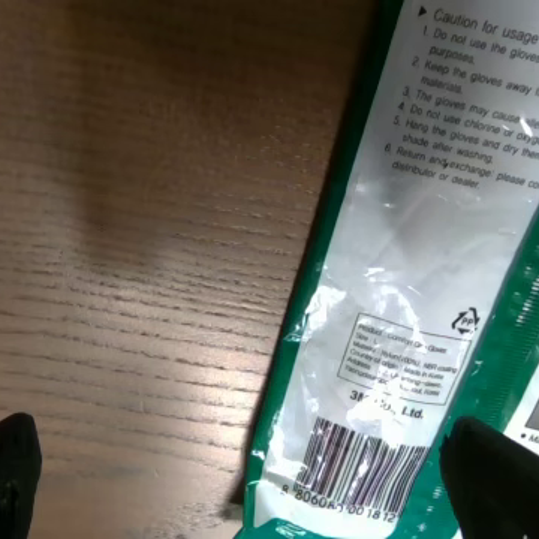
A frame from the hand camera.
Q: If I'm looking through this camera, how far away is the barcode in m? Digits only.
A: 0.152
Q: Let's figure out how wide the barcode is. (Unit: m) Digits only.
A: 0.034
